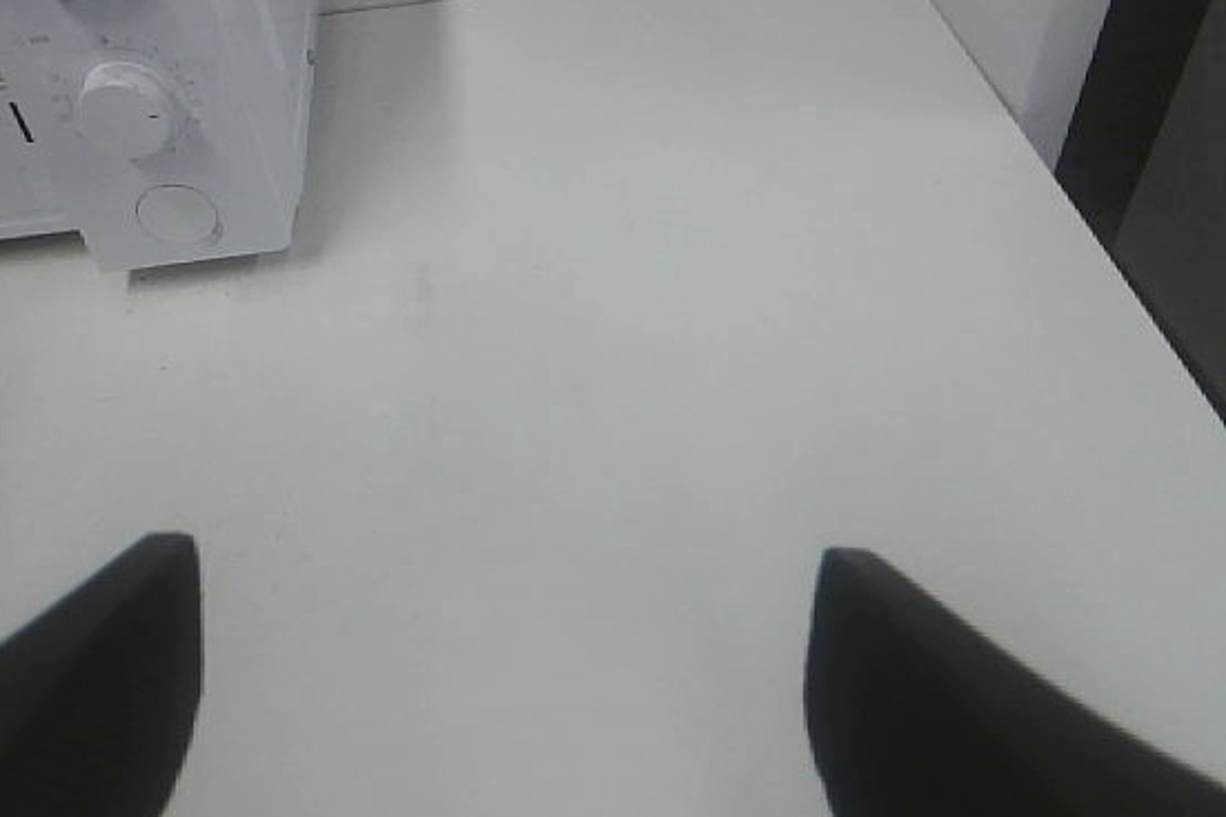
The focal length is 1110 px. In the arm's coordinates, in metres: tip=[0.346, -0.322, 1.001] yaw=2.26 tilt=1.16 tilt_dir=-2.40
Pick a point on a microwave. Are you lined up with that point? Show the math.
Microwave: pixel (61, 25)
Where the gripper would land if lowered vertically: below the picture
Gap right in the picture ≈ -0.179 m
Gap up in the picture ≈ 0.322 m
Picture right, in the arm's axes = (cos(yaw), sin(yaw)) = (cos(2.26), sin(2.26)) = (-0.636, 0.772)
Picture up, in the arm's axes = (-sin(yaw), cos(yaw)) = (-0.772, -0.636)
Move = gap right * picture right + gap up * picture up = -0.179 * (-0.636, 0.772) + 0.322 * (-0.772, -0.636) = (-0.135, -0.343) m
Goal = tip + move = (0.346, -0.322) + (-0.135, -0.343) = (0.211, -0.665) m
Length of the move = sqrt((-0.135)^2 + (-0.343)^2) = 0.369 m
Lined up (within 0.02 m)? 0.369 >= 0.02, so no
